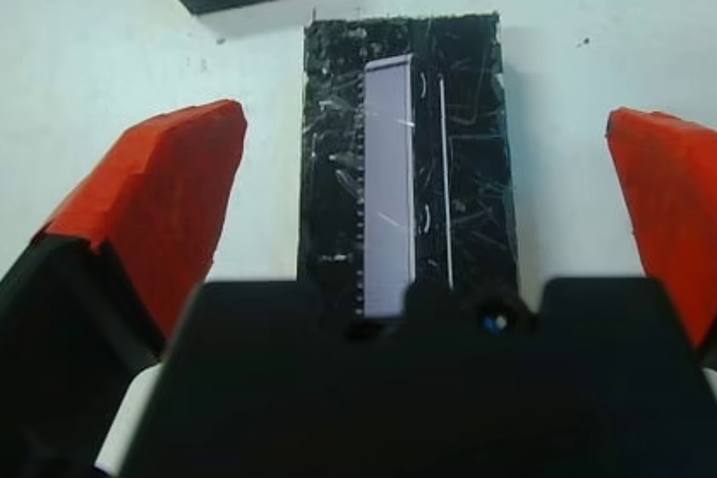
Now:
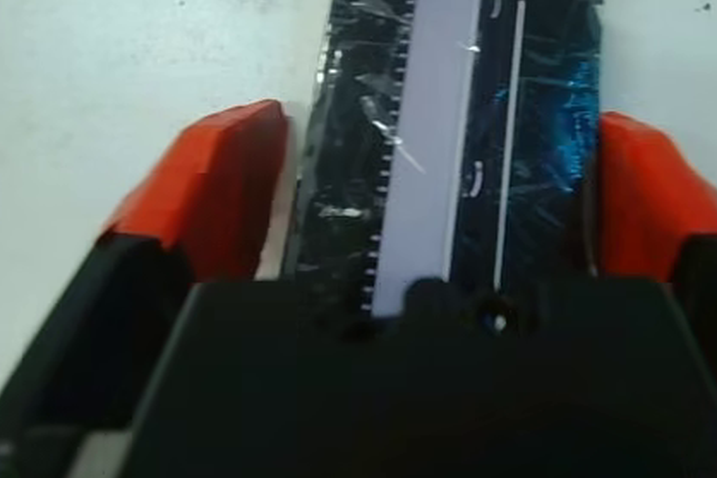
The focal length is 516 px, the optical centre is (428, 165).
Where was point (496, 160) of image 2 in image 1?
[439, 201]
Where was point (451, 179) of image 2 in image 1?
[409, 221]
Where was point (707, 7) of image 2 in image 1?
[586, 41]
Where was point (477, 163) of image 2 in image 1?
[426, 206]
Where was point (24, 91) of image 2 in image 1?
hidden
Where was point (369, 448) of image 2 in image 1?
on the gripper
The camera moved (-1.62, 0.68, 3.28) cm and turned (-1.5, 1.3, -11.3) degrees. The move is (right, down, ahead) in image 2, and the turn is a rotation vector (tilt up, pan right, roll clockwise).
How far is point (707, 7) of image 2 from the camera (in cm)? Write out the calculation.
Match in image 1: (586, 41)
Lens distortion: small
Without the rotation = (586, 41) rotated by (1.5, -1.3, 11.3) degrees = (597, 60)
Shift in x = 597 - 707 = -110 px
Pixels from centre = 597 - 428 = 169 px
Depth = (focal length * move right - pixels from centre * move ahead) / shift = (516 * (-1.62) - 169 * 3.28) / (-110) = (-835.92 - 554.32) / (-110) = -1390.24 / (-110) = 12.6 cm
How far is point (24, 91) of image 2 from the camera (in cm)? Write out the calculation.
Match in image 1: hidden, so can't triangulate
Depth by eye ~ 11.4 cm
